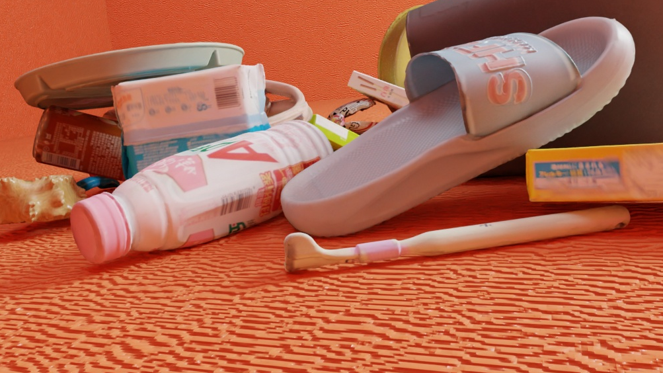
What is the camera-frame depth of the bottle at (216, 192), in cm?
42.8
